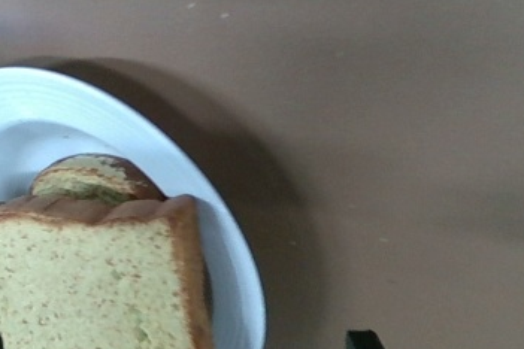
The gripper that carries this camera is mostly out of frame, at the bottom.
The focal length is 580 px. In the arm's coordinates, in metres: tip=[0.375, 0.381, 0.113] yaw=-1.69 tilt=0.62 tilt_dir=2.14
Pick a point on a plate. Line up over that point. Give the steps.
Plate: at (8, 121)
Going straight down, the gripper lands at: (313, 156)
Offset right in the picture ≈ -0.153 m
Offset up in the picture ≈ -0.005 m (measured parallel to the ground, though from here the point appears above the landing spot)
Picture right, in the arm's axes = (cos(yaw), sin(yaw)) = (cos(-1.69), sin(-1.69)) = (-0.119, -0.993)
Picture up, in the arm's axes = (-sin(yaw), cos(yaw)) = (0.993, -0.119)
Move = offset right × picture right + offset up × picture up = -0.153 × (-0.119, -0.993) + (-0.005) × (0.993, -0.119) = (0.013, 0.153) m
Target = tip + move = (0.375, 0.381) + (0.013, 0.153) = (0.388, 0.534) m
Length of the move = √(0.013² + 0.153²) = 0.154 m
Lined up already (within 0.02 m)? 0.154 ≥ 0.02, so no
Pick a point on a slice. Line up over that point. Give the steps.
Slice: at (90, 285)
Going straight down, the gripper lands at: (313, 156)
Offset right in the picture ≈ -0.084 m
Offset up in the picture ≈ -0.061 m
Picture right, in the arm's axes = (cos(yaw), sin(yaw)) = (cos(-1.69), sin(-1.69)) = (-0.119, -0.993)
Picture up, in the arm's axes = (-sin(yaw), cos(yaw)) = (0.993, -0.119)
Move = offset right × picture right + offset up × picture up = -0.084 × (-0.119, -0.993) + (-0.061) × (0.993, -0.119) = (-0.051, 0.091) m
Target = tip + move = (0.375, 0.381) + (-0.051, 0.091) = (0.324, 0.472) m
Length of the move = √((-0.051)² + 0.091²) = 0.104 m
Lined up already (within 0.02 m)? 0.104 ≥ 0.02, so no
